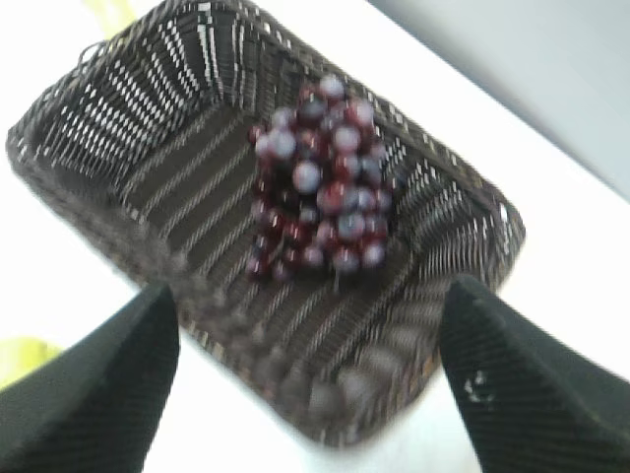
**Can you measure point (585,285) to point (184,244) in centimetres? A rough figure will do. Number only.**
29

**What's the camera's distance to point (585,285) in centimetres? A rough figure will do. Number only.**
34

**Say how far point (431,118) is from point (303,272). Answer in centimetres. A rough figure will do. Number only.**
16

**Say the depth of point (303,272). Answer in centimetres. A rough figure will do. Number only.**
36

**Could you estimate how far point (365,29) is from the camera in centimetres? A rough figure will do. Number only.**
43

**quick check: point (158,408) or point (353,306) closer to cam?**
point (158,408)

**How far off is point (431,118) from whoever took this picture in centimetres? A rough figure will do. Number only.**
40

